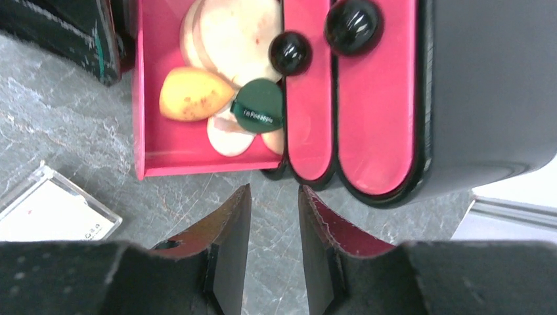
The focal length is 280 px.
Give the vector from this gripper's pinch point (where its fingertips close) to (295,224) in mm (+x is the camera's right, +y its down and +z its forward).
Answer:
(22, 59, 177)

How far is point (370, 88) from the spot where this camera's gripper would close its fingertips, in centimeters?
7.8

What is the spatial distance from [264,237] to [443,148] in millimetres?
211

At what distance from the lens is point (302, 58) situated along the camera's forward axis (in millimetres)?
201

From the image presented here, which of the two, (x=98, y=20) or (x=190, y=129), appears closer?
(x=98, y=20)

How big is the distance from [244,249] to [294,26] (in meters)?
0.175

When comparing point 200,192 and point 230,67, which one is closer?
point 230,67

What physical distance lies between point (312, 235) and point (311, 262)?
1.0 cm

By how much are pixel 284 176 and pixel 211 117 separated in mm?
87

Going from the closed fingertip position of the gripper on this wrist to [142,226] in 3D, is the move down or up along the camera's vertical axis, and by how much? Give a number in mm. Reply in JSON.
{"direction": "down", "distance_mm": 41}

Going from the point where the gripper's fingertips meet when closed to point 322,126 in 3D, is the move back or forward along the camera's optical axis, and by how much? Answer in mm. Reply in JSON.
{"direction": "forward", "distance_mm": 48}

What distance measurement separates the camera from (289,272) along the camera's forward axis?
1.071 feet

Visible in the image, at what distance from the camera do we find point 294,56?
201 mm

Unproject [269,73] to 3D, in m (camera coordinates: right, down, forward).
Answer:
(-0.007, -0.074, 0.248)

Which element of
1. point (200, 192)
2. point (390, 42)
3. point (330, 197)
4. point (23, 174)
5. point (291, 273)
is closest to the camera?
point (390, 42)

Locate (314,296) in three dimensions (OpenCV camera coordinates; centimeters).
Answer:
(1.2, 4.4, 8.9)

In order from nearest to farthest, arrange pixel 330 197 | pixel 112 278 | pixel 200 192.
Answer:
pixel 112 278 < pixel 200 192 < pixel 330 197

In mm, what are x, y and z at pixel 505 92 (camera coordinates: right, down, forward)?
(139, -40, 172)

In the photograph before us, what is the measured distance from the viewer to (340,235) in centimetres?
8.0

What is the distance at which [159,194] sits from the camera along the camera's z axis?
0.810 feet

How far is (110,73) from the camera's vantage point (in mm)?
180

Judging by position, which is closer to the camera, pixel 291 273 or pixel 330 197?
pixel 291 273

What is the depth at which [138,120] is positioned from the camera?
0.193 metres

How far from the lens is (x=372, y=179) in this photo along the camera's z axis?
6.30 inches

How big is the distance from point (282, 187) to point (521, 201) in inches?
19.18

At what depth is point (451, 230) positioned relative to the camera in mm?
513

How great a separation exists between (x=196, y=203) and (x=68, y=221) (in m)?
0.099
